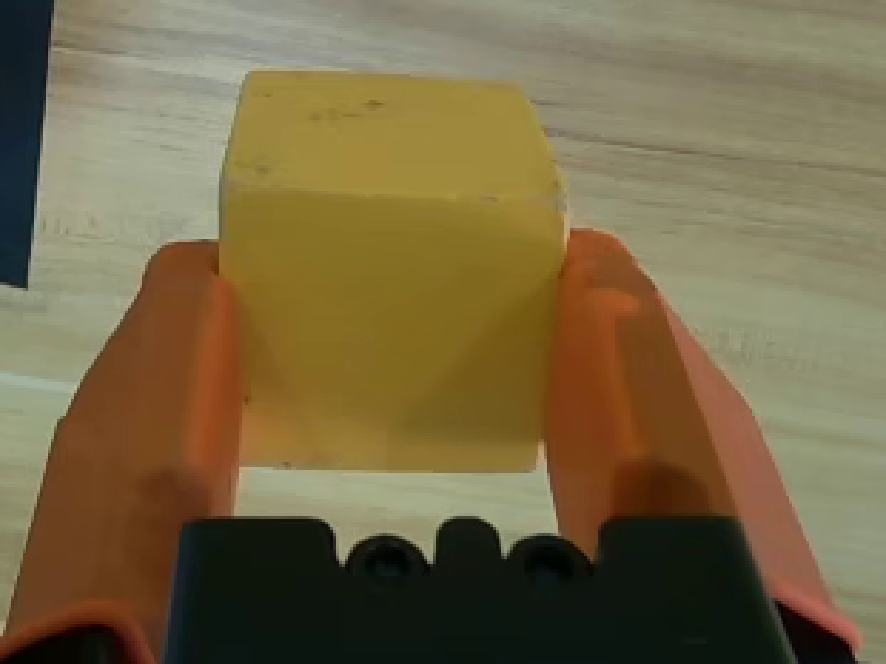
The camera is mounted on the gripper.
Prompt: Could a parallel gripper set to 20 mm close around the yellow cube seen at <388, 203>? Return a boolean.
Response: false

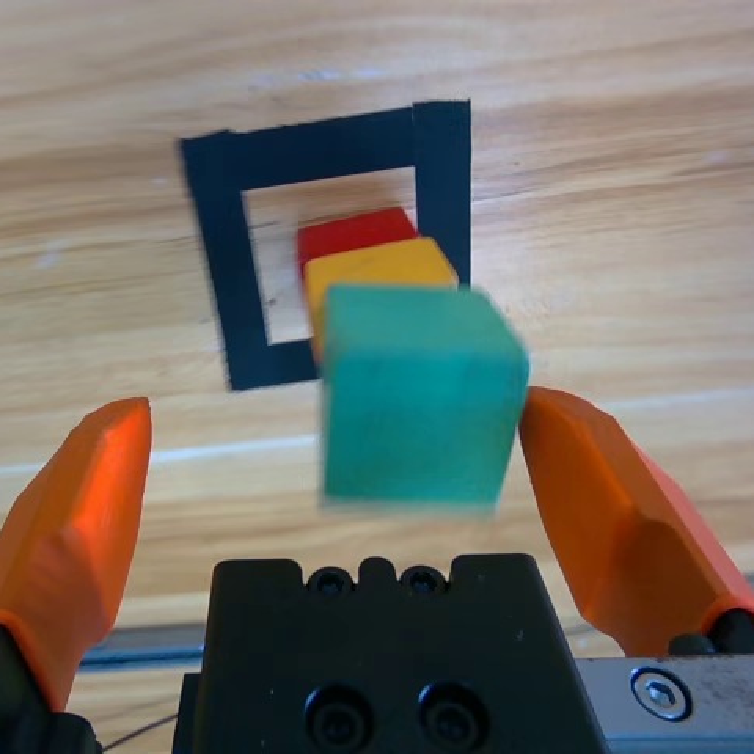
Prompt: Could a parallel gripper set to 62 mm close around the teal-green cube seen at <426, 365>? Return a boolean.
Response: true

